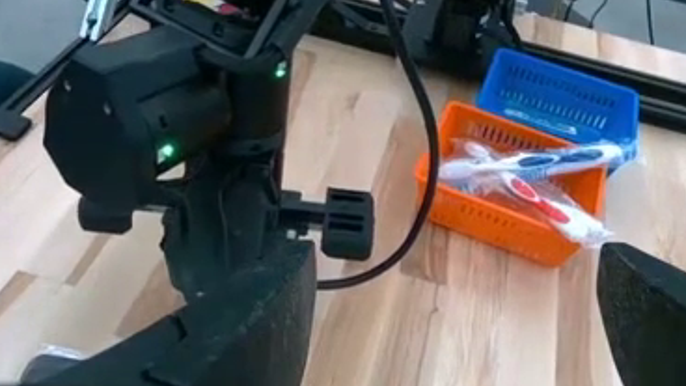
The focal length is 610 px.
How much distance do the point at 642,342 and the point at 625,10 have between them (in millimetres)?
2851

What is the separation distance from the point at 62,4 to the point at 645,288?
229.7 cm

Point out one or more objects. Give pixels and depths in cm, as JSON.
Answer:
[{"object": "orange tray", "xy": [506, 213], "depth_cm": 46.8}]

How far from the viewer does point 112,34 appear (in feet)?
2.153

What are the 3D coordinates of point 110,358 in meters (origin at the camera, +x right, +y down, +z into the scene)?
(-0.024, 0.017, 0.067)

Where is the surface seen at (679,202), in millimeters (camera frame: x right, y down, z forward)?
(331, 10, 568)

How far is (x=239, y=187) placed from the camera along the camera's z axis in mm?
333

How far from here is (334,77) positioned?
64.5cm

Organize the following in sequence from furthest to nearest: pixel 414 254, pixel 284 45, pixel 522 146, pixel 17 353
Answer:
pixel 522 146
pixel 414 254
pixel 17 353
pixel 284 45

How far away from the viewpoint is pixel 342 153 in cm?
57.1

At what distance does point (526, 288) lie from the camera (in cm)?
48.5

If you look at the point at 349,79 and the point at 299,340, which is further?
the point at 349,79

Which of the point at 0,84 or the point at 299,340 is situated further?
the point at 0,84

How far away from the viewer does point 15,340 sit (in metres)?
0.422

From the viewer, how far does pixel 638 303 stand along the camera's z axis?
0.288 ft

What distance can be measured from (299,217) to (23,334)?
20.1cm

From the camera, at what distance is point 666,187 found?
0.580 m

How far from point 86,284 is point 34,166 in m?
0.130
